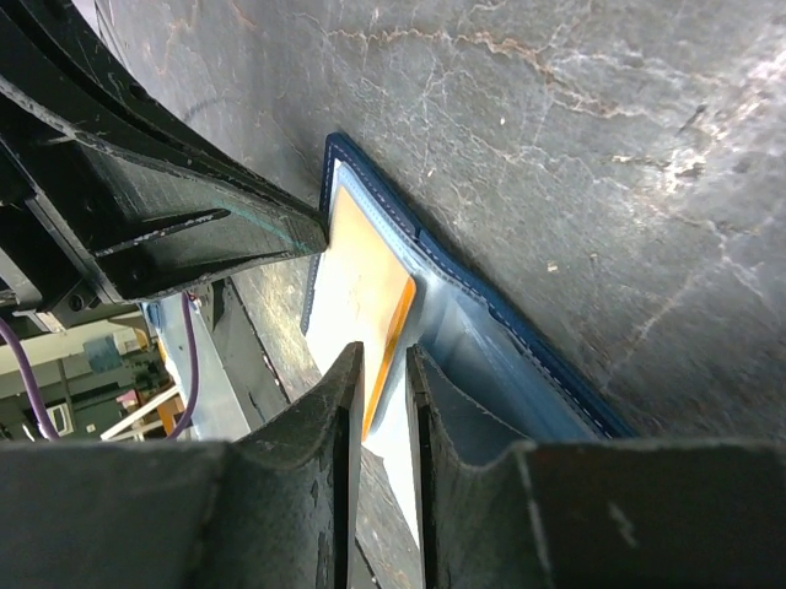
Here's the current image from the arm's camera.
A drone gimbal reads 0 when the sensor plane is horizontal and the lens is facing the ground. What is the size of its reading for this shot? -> 59°
